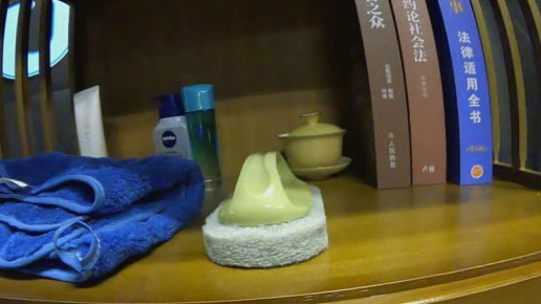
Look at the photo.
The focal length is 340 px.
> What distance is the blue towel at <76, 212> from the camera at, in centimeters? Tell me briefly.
19.2 cm or so.
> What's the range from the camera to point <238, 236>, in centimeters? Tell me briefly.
Roughly 17.3 cm.
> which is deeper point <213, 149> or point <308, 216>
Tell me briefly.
Point <213, 149> is more distant.
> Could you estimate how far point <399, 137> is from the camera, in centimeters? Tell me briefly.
Estimated at 32.1 cm.
